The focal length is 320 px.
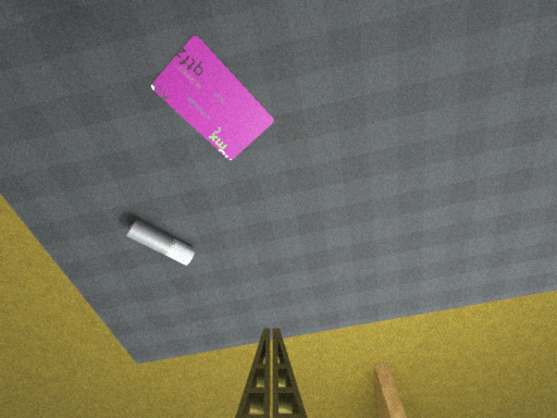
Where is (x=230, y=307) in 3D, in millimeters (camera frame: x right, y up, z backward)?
(-59, -120, -387)

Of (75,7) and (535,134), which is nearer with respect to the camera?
(75,7)

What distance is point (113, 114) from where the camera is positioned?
258 mm

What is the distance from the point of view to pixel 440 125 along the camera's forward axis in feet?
0.905

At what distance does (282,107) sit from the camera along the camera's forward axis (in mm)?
261

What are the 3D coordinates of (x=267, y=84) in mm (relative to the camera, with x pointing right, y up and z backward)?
(-9, 98, -251)

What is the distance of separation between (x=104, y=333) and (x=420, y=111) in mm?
1808

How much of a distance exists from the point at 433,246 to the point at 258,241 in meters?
0.193

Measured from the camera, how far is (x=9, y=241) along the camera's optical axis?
127.1 centimetres

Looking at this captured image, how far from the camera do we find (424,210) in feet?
1.061

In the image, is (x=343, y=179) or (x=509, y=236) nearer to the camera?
(x=343, y=179)

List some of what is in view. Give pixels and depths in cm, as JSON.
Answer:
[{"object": "battery", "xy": [160, 242], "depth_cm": 30.9}, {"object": "card", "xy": [211, 99], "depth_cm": 25.4}]

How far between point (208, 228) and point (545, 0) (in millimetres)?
327

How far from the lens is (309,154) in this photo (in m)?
0.284

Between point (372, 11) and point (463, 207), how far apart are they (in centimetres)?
20.9

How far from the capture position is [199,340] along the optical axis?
0.419 meters

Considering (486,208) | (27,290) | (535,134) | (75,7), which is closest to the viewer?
(75,7)

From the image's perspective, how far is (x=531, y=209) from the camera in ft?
1.080
